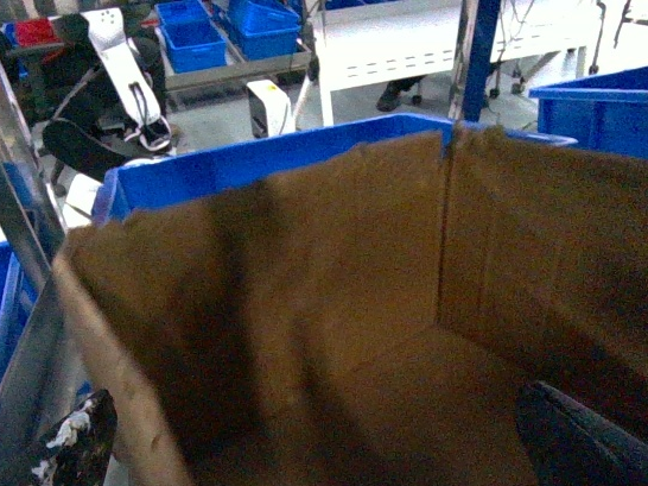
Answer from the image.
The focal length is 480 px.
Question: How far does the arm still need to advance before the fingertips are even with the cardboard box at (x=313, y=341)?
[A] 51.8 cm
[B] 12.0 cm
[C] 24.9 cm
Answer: C

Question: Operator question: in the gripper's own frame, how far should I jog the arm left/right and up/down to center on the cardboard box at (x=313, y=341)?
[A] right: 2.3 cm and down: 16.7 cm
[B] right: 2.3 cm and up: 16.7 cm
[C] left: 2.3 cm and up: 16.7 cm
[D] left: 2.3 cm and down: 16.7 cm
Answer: A

